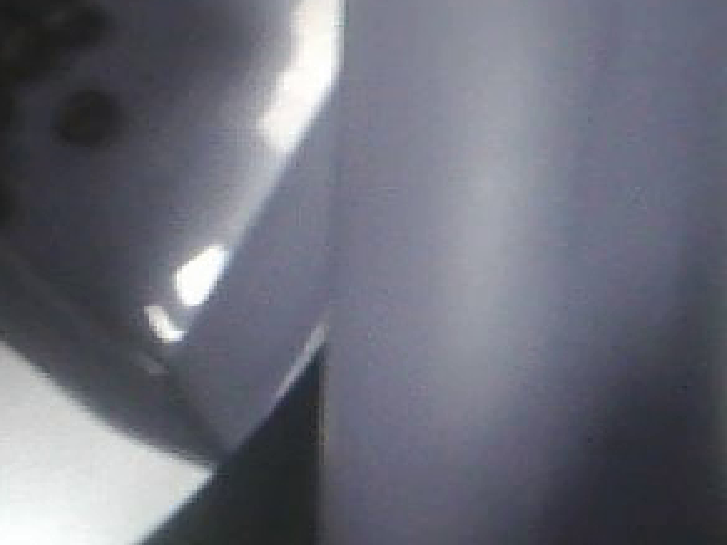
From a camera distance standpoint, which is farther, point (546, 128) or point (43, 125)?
point (43, 125)

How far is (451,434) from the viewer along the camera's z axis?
3.36 inches

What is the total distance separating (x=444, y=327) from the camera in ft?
0.28

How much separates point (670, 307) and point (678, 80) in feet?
0.05

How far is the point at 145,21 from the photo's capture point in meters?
0.23

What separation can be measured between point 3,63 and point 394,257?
6.62 inches

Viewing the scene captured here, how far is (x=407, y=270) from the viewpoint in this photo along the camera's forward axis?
0.09 metres

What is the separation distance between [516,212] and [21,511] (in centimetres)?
19.0

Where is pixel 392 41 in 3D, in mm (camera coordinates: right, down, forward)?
(2, -15, 83)

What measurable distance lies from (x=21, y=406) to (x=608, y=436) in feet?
0.59

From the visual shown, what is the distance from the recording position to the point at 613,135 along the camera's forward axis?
0.263 ft

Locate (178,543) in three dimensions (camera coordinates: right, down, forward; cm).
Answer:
(-1.2, 1.7, 8.6)

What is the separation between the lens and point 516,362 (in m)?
0.08

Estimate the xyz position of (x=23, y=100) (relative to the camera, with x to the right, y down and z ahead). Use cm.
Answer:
(-6.1, -3.2, 23.6)

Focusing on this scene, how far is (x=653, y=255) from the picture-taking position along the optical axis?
8.3 cm

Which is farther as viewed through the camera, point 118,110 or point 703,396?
point 118,110

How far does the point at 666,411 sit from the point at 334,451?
0.077ft

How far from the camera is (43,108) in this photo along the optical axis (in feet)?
0.77

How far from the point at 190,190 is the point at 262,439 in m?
0.14

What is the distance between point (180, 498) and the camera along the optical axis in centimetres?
24.5

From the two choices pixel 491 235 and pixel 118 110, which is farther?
pixel 118 110
